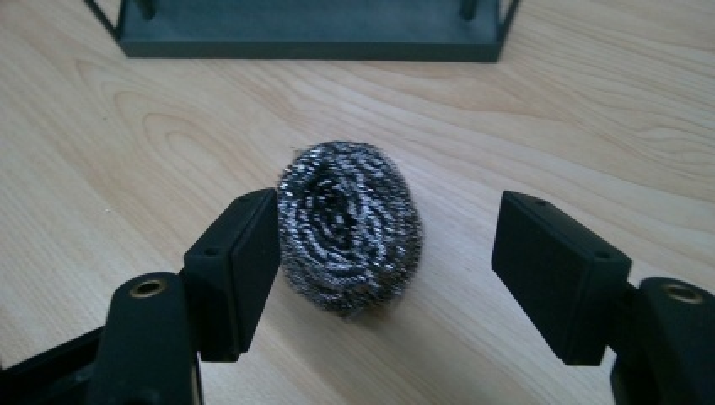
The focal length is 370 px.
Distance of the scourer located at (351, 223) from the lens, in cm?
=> ~13.1 centimeters
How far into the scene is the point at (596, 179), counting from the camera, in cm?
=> ~17.2 centimeters
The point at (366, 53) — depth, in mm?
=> ~211 millimeters
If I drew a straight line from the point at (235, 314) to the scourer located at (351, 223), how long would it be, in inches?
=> ~2.6 inches
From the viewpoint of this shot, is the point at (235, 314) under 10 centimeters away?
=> yes
